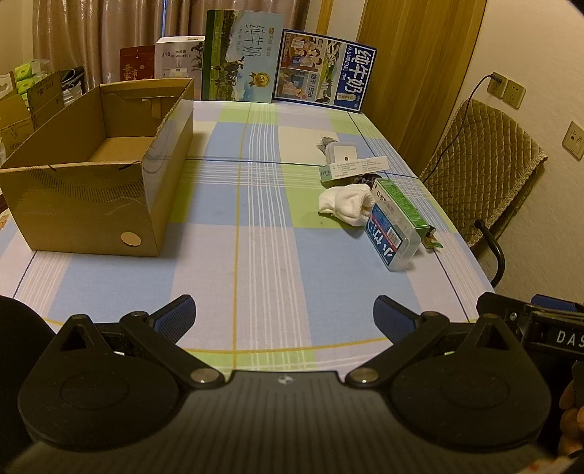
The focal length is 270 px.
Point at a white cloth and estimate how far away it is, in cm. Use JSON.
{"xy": [347, 204], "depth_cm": 36.8}
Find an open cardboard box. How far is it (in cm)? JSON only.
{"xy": [99, 171], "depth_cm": 20.8}
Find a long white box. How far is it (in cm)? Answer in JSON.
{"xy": [354, 168], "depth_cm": 44.1}
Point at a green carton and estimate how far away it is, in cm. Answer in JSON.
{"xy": [400, 202], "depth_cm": 33.5}
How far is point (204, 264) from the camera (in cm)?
30.7
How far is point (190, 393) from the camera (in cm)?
5.2
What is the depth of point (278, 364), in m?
0.237
